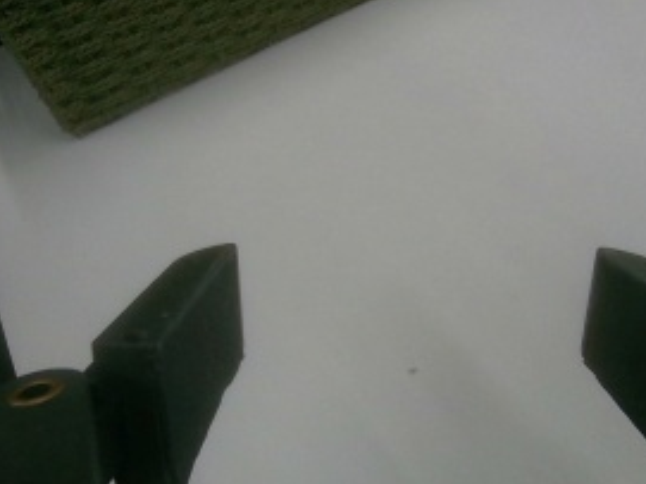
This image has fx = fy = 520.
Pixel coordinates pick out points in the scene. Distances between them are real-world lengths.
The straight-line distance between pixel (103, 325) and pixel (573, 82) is 0.301 metres.
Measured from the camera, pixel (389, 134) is 0.309 metres away.
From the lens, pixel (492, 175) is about 0.273 metres away.
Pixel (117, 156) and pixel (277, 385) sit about 0.199 metres from each other.
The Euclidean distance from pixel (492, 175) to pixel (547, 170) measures 0.029 metres.
